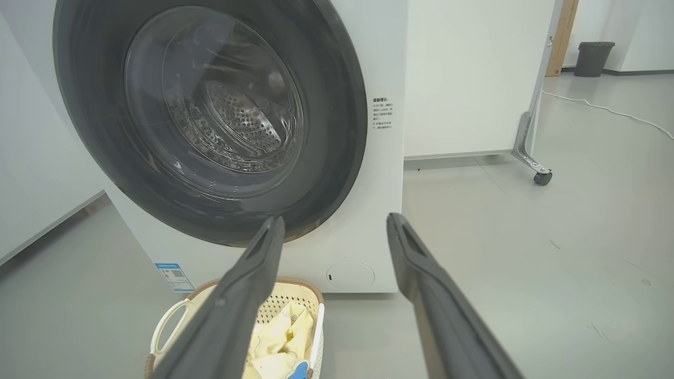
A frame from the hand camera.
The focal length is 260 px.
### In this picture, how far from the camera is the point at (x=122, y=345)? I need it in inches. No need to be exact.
It's about 23 in away.

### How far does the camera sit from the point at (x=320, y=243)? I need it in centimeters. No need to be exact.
About 54 cm.

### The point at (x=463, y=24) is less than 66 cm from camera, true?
no

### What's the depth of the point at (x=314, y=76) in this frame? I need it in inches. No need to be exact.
14 in.

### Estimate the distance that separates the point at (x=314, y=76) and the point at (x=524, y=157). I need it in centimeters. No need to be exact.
My estimate is 107 cm.

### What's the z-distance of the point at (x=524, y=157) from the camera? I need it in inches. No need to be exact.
The point at (x=524, y=157) sits about 42 in away.

